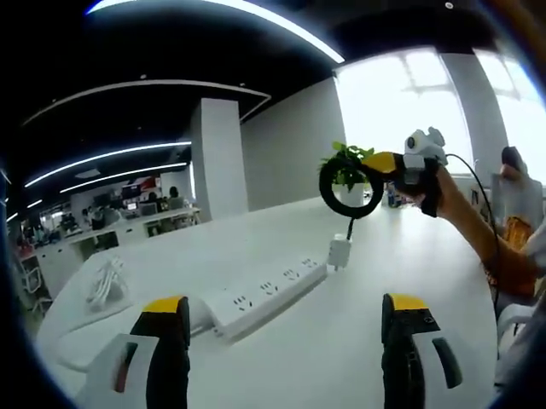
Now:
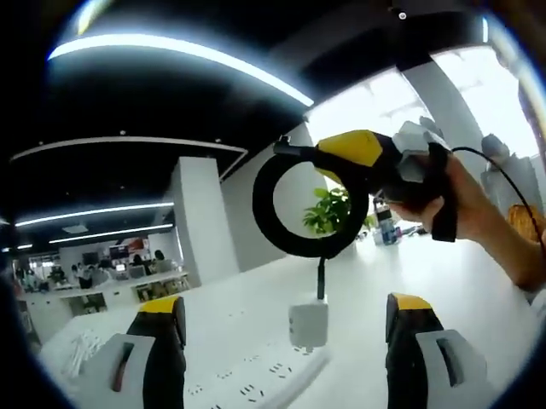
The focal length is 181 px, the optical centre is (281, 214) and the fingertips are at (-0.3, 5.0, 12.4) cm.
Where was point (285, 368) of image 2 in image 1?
[294, 273]
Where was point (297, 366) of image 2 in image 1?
[303, 273]
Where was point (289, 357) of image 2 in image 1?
[298, 267]
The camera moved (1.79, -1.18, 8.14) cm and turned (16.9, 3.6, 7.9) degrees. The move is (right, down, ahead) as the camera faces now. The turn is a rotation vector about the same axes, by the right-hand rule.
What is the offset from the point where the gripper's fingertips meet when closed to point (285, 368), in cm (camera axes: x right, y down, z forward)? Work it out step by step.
Same point in image 1: (294, 273)
Lens distortion: too large to triangulate
Depth by eye ≈ 14.7 cm
Right of the camera ≈ 0.5 cm
Down from the camera ≈ 17.2 cm
From the fingertips = (right, down, depth) - fingertips = (0.5, 17.2, 14.7) - (-0.3, 5.0, 12.4) = (0.8, 12.2, 2.3) cm
If I closed now, would that point be between the fingertips? no
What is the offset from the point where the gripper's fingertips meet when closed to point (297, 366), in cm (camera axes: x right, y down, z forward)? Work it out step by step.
Same point in image 1: (303, 273)
Lens distortion: too large to triangulate
Depth by eye ≈ 15.0 cm
Right of the camera ≈ 1.8 cm
Down from the camera ≈ 17.2 cm
From the fingertips = (right, down, depth) - fingertips = (1.8, 17.2, 15.0) - (-0.3, 5.0, 12.4) = (2.1, 12.2, 2.6) cm
If I closed now, would that point be between the fingertips? no
